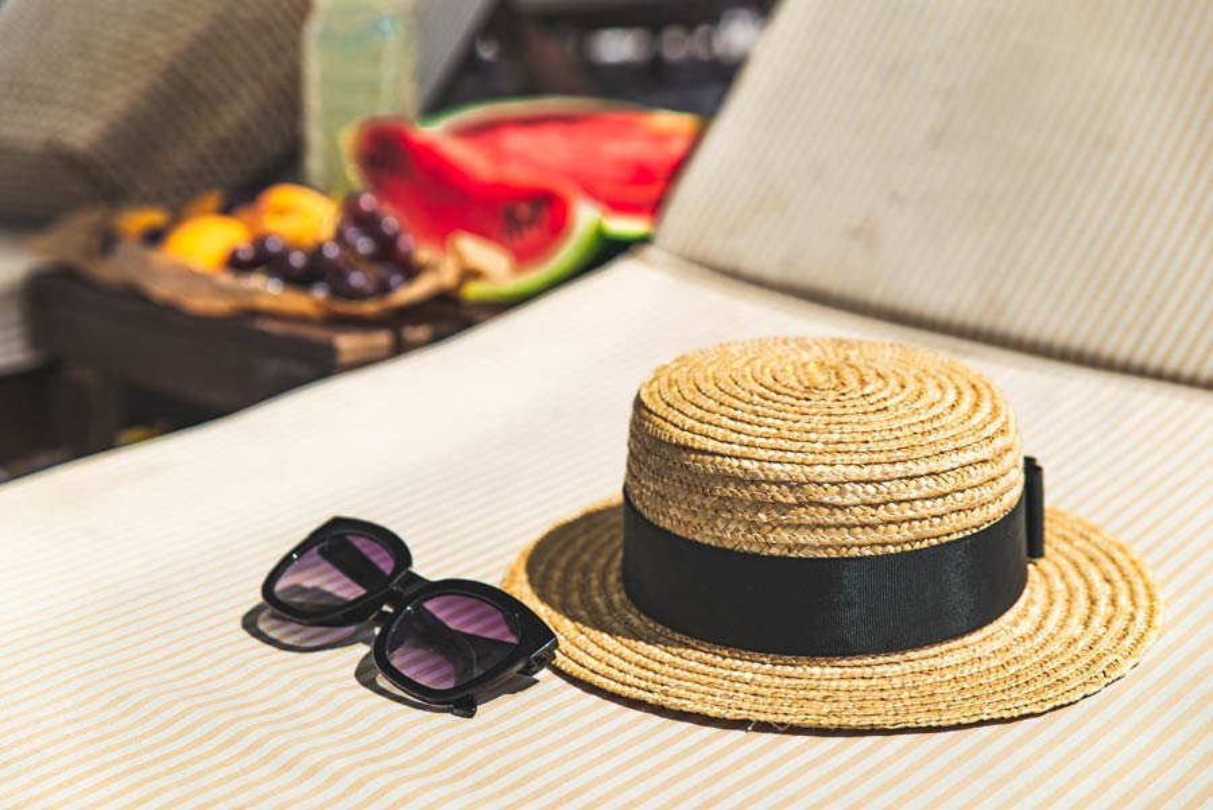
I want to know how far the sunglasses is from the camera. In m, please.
1.00 meters
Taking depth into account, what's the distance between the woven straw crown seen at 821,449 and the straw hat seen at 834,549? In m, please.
0.04 meters
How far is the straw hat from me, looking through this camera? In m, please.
0.95 meters
